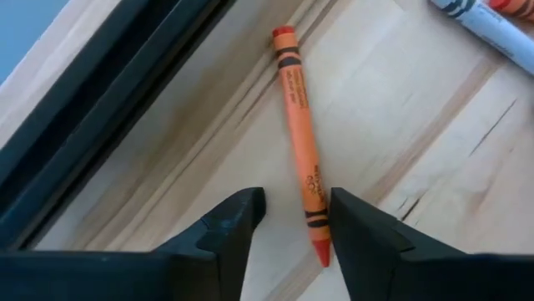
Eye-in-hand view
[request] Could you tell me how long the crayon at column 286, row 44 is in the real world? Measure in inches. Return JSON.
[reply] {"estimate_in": 3.1}
